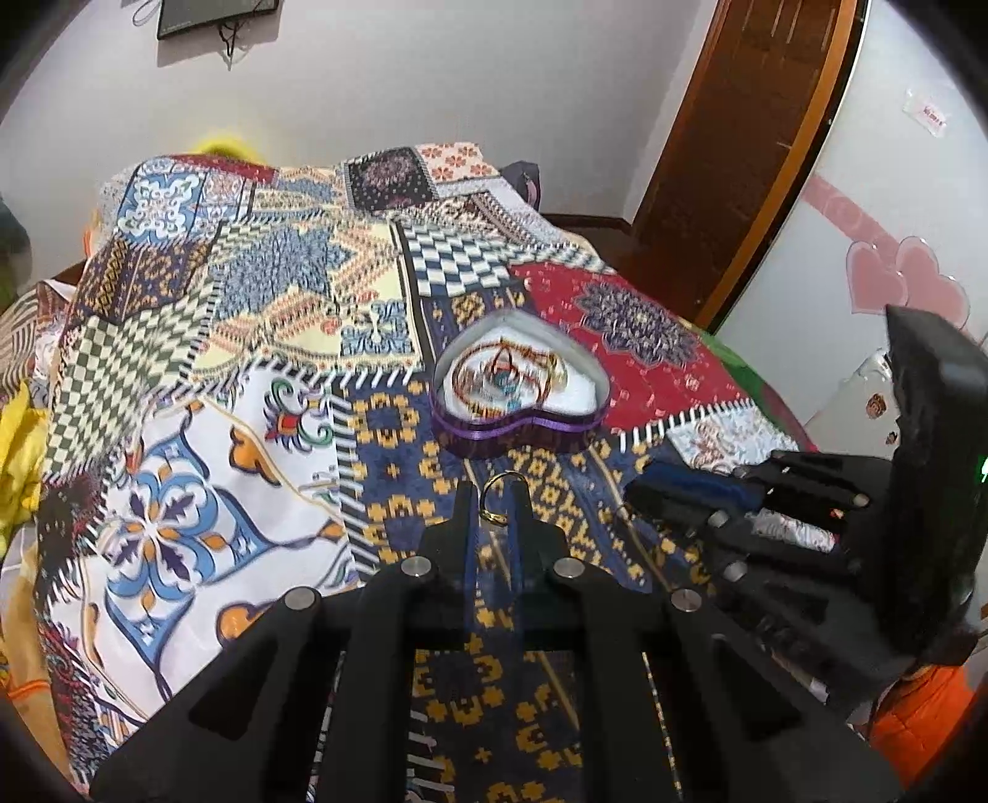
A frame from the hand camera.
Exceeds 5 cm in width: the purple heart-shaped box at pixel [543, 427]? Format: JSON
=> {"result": true}
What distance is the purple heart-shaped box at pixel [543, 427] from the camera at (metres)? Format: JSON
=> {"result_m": 0.196}
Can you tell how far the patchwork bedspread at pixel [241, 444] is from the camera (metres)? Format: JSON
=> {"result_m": 0.152}
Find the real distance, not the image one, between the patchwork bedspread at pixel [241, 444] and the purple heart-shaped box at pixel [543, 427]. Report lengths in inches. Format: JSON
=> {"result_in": 6.0}
